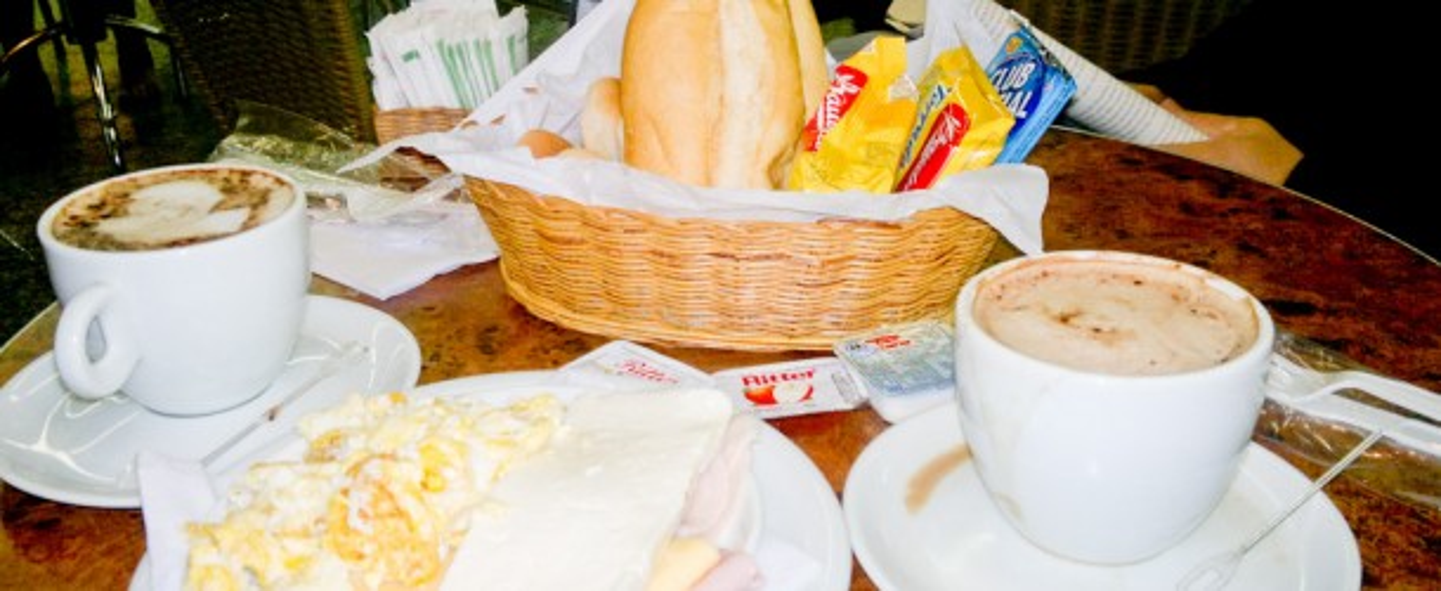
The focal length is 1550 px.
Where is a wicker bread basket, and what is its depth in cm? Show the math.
Location: (712, 265)
Edge pixels: (376, 133), (953, 294)
Size in the image = sqrt((953 - 376)^2 + (294 - 133)^2) = 599 px
Actual size: about 24.2 cm
Distance from the camera = focal length * actual size / size in the image = 1550 * 24.2 / 599 = 62.6 cm
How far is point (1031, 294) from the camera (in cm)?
51.2
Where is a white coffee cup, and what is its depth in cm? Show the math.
Location: (1102, 405)
Edge pixels: (1000, 263), (1203, 521)
Size in the image = sqrt((1203 - 1000)^2 + (521 - 263)^2) = 328 px
Actual size: about 10.2 cm
Distance from the camera = focal length * actual size / size in the image = 1550 * 10.2 / 328 = 48.2 cm
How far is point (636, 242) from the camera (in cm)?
61.4
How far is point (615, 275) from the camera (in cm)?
62.8
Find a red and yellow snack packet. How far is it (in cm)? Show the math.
Location: (858, 124)
Edge pixels: (825, 190), (903, 39)
Size in the image = sqrt((903 - 825)^2 + (190 - 39)^2) = 170 px
Actual size: about 7.6 cm
Distance from the camera = focal length * actual size / size in the image = 1550 * 7.6 / 170 = 69.3 cm
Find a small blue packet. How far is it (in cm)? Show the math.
Location: (1028, 91)
Edge pixels: (1024, 22), (1024, 159)
Size in the image = 159 - 22 = 137 px
Actual size: about 5.7 cm
Distance from the camera = focal length * actual size / size in the image = 1550 * 5.7 / 137 = 64.5 cm
